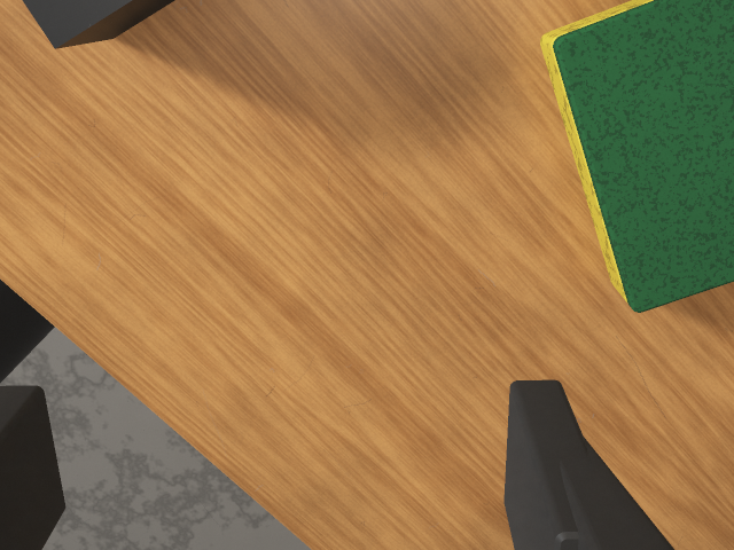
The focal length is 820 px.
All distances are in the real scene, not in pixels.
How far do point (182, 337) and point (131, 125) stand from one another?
78 millimetres

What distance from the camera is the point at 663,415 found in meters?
0.306

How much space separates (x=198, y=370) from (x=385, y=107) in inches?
4.66

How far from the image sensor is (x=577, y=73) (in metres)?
0.239

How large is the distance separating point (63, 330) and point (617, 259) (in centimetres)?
19.6

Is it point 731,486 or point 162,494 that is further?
point 162,494

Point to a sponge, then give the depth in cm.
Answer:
(680, 143), 24.5 cm

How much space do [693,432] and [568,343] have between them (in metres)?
0.063

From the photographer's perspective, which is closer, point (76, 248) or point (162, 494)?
point (76, 248)

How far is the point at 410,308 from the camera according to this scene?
293 mm

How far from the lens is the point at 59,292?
0.293 metres

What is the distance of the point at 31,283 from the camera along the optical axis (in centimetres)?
29.2

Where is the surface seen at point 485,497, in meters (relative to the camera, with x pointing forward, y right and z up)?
(0.319, 0.047, -0.088)

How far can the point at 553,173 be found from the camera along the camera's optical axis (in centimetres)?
27.7

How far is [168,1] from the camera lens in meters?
0.254

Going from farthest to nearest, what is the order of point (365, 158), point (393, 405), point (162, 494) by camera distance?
1. point (162, 494)
2. point (393, 405)
3. point (365, 158)

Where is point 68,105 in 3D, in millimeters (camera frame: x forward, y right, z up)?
(271, -99, 56)

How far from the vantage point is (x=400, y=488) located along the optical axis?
318 mm
